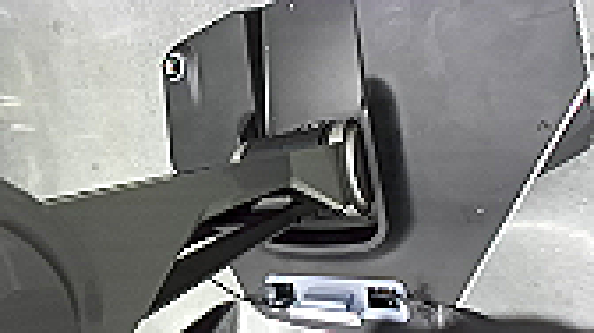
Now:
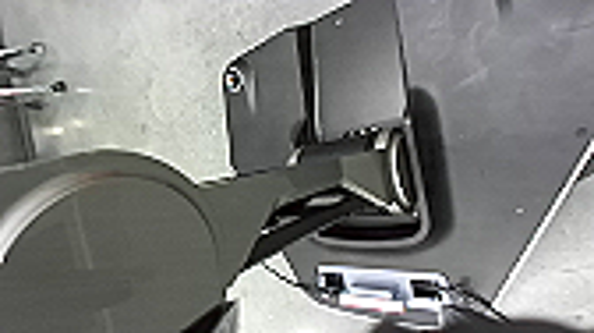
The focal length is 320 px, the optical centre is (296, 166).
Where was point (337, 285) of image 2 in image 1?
[288, 296]
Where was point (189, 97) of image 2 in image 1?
[129, 89]
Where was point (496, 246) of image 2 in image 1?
[456, 249]
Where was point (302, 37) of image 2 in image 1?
[252, 22]
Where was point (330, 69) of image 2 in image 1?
[282, 57]
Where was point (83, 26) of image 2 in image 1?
out of view
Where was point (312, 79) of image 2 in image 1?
[262, 68]
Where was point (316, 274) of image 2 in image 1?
[264, 286]
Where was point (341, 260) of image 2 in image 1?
[292, 269]
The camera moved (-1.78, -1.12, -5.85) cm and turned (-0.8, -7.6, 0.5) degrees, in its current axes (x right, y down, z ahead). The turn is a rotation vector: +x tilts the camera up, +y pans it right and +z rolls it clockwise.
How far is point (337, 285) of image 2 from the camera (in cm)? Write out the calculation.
Same point in image 1: (288, 296)
Lens distortion: small
Without the rotation = (288, 296) rotated by (0.8, 7.6, -0.5) degrees = (332, 291)
Parallax in y = 291 − 285 = 6 px, too small to triangulate
Depth by eye ≈ 56.7 cm
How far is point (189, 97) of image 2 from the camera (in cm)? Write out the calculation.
Same point in image 1: (129, 89)
Lens distortion: small
Without the rotation = (129, 89) rotated by (0.8, 7.6, -0.5) degrees = (179, 90)
Parallax in x = 179 − 189 = -10 px
Pixels from centre = 179 − 296 = -117 px
Depth = (focal length × move right − pixels from centre × move ahead) / parallax = (320 × (-1.78) − (-117) × (-5.85)) / (-10) = (-569.6 − 684.45) / (-10) = -1254.05 / (-10) = 125.4 cm
